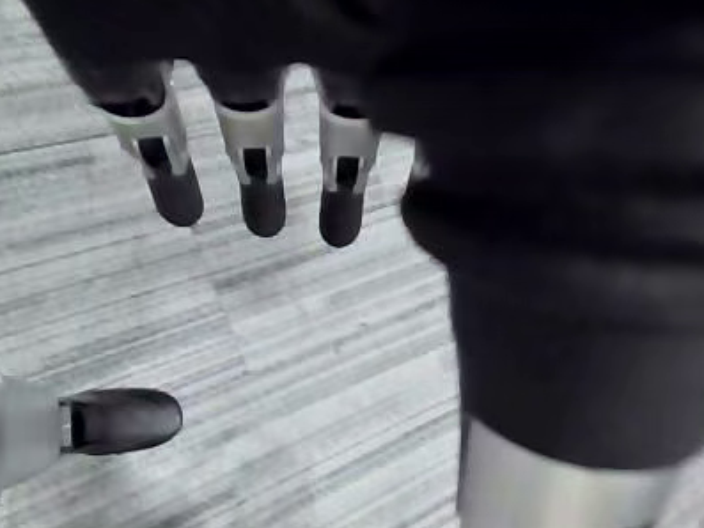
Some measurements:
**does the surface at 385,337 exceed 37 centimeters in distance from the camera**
yes

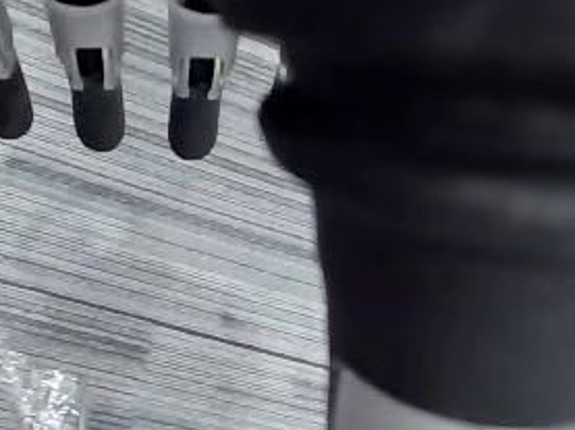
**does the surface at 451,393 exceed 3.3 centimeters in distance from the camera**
yes

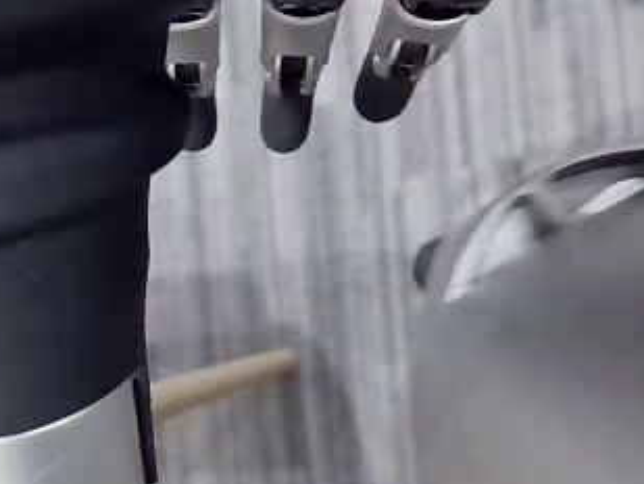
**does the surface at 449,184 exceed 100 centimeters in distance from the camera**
no

